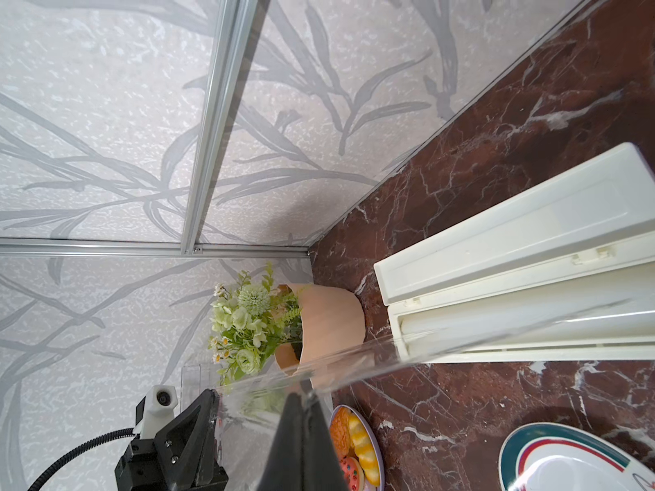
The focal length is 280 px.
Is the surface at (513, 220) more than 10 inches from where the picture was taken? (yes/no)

yes

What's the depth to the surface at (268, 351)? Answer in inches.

22.8 inches

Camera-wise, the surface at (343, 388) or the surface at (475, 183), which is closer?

the surface at (475, 183)

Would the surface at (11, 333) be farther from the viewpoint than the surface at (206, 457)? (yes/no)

yes

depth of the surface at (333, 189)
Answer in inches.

26.6 inches

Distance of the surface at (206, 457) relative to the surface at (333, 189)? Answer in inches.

21.3 inches

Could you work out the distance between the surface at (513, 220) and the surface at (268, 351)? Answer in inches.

18.8 inches

